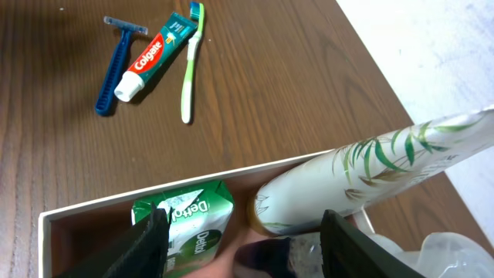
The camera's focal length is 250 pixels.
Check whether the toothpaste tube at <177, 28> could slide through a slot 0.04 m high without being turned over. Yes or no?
yes
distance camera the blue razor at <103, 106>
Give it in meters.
0.227
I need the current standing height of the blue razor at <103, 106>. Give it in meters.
0.016
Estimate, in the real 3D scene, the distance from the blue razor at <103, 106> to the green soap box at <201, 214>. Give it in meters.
0.154
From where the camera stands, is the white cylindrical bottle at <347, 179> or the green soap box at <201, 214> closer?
white cylindrical bottle
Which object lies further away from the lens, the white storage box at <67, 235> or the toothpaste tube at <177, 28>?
toothpaste tube
